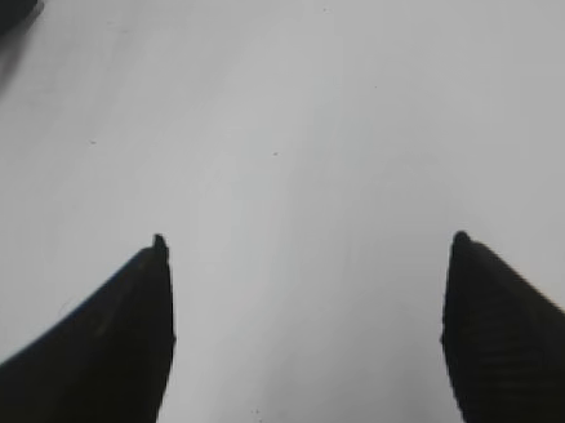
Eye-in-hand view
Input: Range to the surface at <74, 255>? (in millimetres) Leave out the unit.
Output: 364
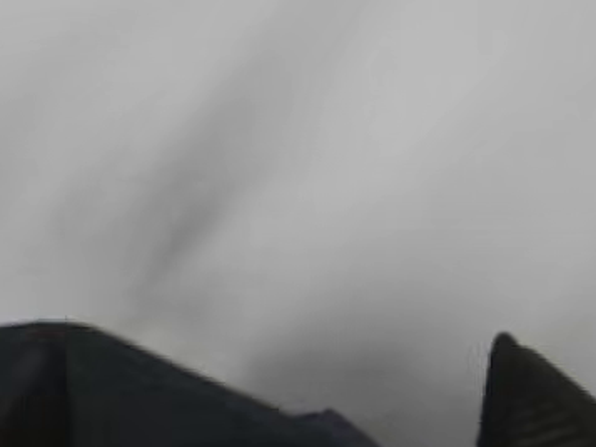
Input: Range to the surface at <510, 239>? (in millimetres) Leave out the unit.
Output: 326
